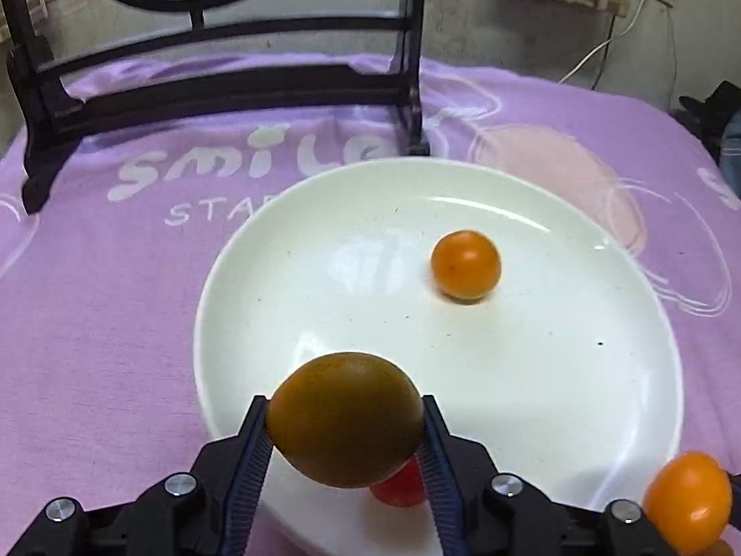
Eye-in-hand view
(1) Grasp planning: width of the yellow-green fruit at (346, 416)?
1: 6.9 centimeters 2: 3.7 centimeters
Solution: 2
